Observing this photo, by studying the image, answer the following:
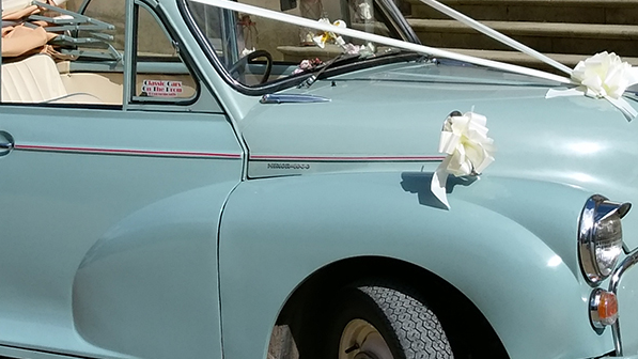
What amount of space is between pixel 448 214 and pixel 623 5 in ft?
20.3

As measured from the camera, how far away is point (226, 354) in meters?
4.45

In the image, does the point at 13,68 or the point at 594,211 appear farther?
the point at 13,68

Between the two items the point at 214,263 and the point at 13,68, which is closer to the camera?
the point at 214,263

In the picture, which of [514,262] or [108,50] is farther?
[108,50]

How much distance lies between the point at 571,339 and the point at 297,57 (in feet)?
5.63

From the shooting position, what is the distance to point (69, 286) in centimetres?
476

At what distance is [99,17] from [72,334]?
4.14 ft

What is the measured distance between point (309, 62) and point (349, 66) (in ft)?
0.49

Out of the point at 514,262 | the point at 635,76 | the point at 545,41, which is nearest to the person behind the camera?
the point at 514,262

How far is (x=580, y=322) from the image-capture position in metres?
3.93

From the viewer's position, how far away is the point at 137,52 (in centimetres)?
478

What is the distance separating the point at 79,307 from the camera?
4738 mm

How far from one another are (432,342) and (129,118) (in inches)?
53.8

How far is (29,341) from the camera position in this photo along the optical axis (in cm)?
482

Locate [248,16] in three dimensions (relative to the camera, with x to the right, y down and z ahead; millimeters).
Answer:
(-250, -577, 4945)

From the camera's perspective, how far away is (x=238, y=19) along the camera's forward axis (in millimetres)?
4920

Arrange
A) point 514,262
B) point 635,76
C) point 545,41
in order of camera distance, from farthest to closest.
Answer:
1. point 545,41
2. point 635,76
3. point 514,262

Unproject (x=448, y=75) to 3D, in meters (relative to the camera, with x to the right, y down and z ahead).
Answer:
(0.46, -0.37, 5.06)

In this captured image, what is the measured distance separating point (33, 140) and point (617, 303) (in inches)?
81.8

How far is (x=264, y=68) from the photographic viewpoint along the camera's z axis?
486cm

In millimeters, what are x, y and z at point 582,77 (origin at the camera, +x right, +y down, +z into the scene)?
(855, -332, 4616)

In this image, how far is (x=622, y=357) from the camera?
4.03 metres
